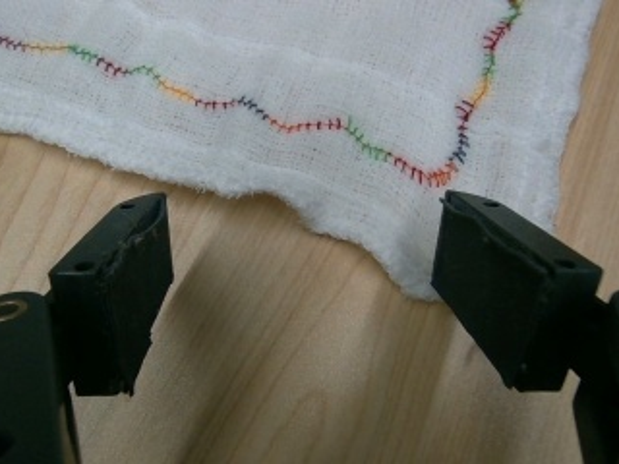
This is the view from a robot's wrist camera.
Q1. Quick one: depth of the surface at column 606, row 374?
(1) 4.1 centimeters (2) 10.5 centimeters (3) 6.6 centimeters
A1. 3

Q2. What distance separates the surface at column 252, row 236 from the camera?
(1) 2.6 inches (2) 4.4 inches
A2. 2

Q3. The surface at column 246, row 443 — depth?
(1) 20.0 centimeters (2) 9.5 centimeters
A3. 2

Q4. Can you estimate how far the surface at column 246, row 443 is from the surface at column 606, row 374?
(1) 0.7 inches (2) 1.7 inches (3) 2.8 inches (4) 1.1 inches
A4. 3

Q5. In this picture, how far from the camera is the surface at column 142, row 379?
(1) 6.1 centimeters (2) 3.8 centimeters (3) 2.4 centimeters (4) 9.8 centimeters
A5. 4

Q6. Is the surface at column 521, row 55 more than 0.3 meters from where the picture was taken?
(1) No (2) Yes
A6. 1

